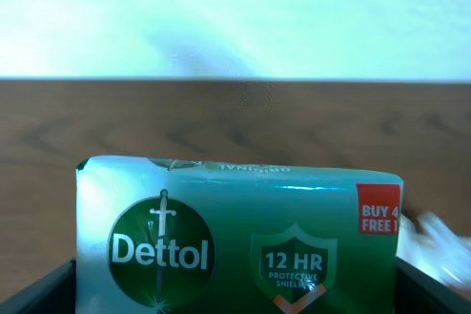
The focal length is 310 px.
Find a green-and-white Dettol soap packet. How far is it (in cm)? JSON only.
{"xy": [228, 248], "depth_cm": 7.6}
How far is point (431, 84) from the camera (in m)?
0.543
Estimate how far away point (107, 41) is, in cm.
40.3
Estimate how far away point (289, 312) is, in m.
0.076
